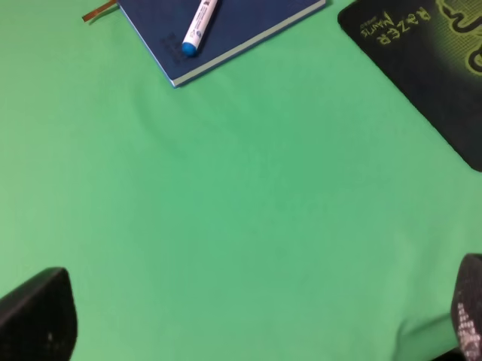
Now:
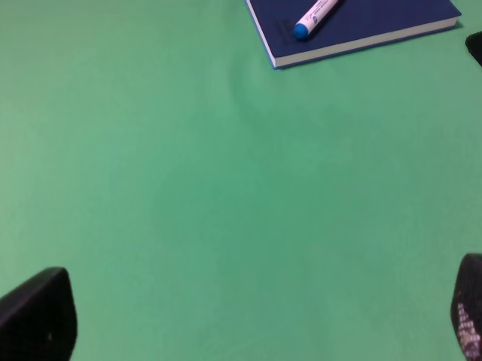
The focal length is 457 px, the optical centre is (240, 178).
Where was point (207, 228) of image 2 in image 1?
[156, 264]
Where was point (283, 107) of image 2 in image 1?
[192, 128]
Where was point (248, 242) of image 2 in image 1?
[193, 267]
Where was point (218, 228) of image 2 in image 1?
[166, 262]
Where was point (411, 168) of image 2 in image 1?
[311, 162]
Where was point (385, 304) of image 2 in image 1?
[312, 288]
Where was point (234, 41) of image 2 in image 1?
[128, 67]
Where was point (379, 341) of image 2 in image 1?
[312, 319]
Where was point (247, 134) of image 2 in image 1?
[167, 165]
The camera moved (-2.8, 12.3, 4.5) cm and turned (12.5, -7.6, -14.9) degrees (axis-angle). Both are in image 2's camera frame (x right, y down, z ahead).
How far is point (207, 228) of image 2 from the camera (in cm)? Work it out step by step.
Same point in image 1: (156, 264)
Lens distortion: small
Without the rotation = (156, 264) rotated by (-12.5, 7.6, 14.9) degrees = (181, 351)
Disparity in y = 351 − 228 = 123 px
Pixels from centre = 351 − 178 = 173 px
Depth = (focal length × move down − pixels from centre × move ahead) ÷ disparity = (457 × 12.3 − 173 × 4.5) ÷ 123 = (5621.1 − 778.5) ÷ 123 = 4842.6 ÷ 123 = 39.4 cm
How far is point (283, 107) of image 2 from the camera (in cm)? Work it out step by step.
Same point in image 1: (192, 128)
Lens distortion: small
Without the rotation = (192, 128) rotated by (-12.5, 7.6, 14.9) degrees = (254, 224)
Disparity in y = 224 − 107 = 117 px
Pixels from centre = 224 − 178 = 46 px
Depth = (focal length × move down − pixels from centre × move ahead) ÷ disparity = (457 × 12.3 − 46 × 4.5) ÷ 117 = (5621.1 − 207) ÷ 117 = 5414.1 ÷ 117 = 46.3 cm
